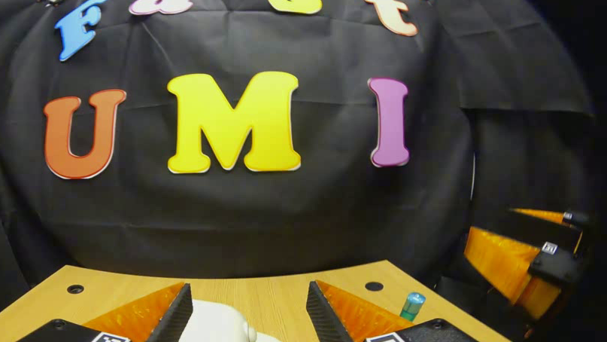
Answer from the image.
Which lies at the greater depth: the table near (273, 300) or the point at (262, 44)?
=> the point at (262, 44)
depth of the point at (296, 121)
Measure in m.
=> 0.615 m
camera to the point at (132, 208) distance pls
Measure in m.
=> 0.498 m
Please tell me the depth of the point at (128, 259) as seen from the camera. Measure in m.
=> 0.488 m
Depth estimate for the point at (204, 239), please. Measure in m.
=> 0.558 m
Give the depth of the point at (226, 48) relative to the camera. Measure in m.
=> 0.563 m
